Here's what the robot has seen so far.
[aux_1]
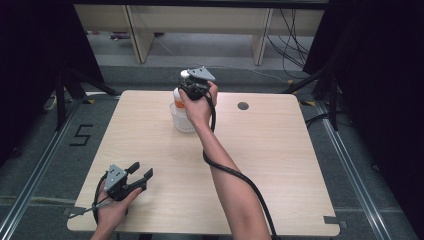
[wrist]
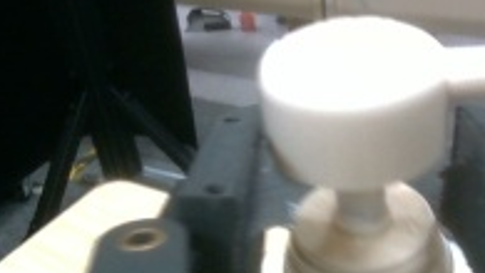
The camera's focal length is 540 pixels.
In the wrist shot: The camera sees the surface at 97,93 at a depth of 1.42 m.
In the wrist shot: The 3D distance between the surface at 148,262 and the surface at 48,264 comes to 0.40 m.
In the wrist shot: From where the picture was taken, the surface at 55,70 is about 1.45 m away.
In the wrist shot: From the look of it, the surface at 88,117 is 1.44 m from the camera.
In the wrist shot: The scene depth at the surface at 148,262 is 0.07 m.
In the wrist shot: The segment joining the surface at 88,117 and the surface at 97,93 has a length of 0.07 m.
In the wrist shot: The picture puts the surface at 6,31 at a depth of 1.31 m.
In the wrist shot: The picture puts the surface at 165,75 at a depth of 1.43 m.
